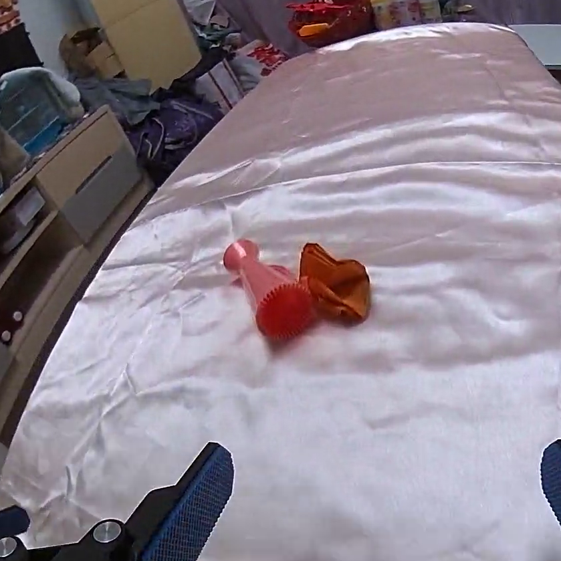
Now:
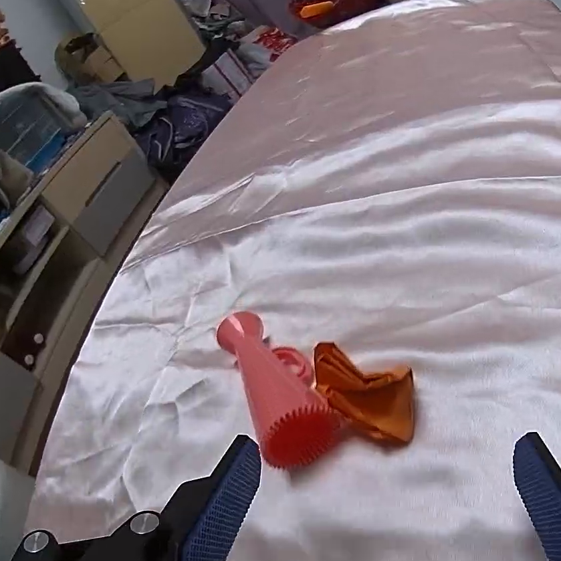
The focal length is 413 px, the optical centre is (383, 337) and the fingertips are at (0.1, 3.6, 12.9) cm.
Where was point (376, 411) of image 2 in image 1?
[341, 293]
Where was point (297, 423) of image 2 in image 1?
[283, 297]
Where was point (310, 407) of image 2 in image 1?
[294, 285]
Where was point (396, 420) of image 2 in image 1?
[356, 300]
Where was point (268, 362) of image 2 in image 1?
[264, 268]
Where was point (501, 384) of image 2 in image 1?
[432, 284]
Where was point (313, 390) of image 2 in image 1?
[297, 281]
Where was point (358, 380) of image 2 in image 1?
[332, 264]
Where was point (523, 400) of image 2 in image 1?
[447, 293]
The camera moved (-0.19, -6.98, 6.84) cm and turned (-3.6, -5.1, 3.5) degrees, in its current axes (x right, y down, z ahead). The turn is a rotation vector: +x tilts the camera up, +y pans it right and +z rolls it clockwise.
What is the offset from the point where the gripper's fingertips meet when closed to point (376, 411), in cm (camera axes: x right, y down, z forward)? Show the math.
Match in image 1: (341, 293)
Lens distortion: small
Without the rotation = (341, 293) rotated by (3.6, 5.1, -3.5) degrees = (374, 268)
Shift in y = 268 − 411 = -143 px
Pixels from centre = 268 − 337 = -69 px
Depth = (focal length × move down − pixels from centre × move ahead) ÷ shift = (413 × (-6.98) − (-69) × 6.84) ÷ (-143) = (-2882.74 − (-471.96)) ÷ (-143) = -2410.78 ÷ (-143) = 16.9 cm
Right of the camera = (x − centre x) × depth ÷ focal length = (376 − 383) × 16.9 ÷ 413 = -0.3 cm
Down from the camera = (y − centre y) × depth ÷ focal length = (411 − 337) × 16.9 ÷ 413 = 3.0 cm
Offset = (right, down, depth) − fingertips = (-0.3, 3.0, 16.9) − (0.1, 3.6, 12.9) = (-0.4, -0.6, 4.0) cm
Would the fingertips close on that exact spot? no
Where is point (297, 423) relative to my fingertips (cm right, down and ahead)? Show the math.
Match in image 1: (283, 297)
Lens distortion: small
Without the rotation = (283, 297) rotated by (3.6, 5.1, -3.5) degrees = (318, 277)
Shift in y = 277 − 423 = -146 px
Pixels from centre = 277 − 337 = -60 px
Depth = (focal length × move down − pixels from centre × move ahead) ÷ shift = (413 × (-6.98) − (-60) × 6.84) ÷ (-146) = (-2882.74 − (-410.4)) ÷ (-146) = -2472.34 ÷ (-146) = 16.9 cm
Right of the camera = (x − centre x) × depth ÷ focal length = (297 − 383) × 16.9 ÷ 413 = -3.5 cm
Down from the camera = (y − centre y) × depth ÷ focal length = (423 − 337) × 16.9 ÷ 413 = 3.5 cm
Offset = (right, down, depth) − fingertips = (-3.5, 3.5, 16.9) − (0.1, 3.6, 12.9) = (-3.6, -0.1, 4.0) cm
Would the fingertips close on that exact spot? no
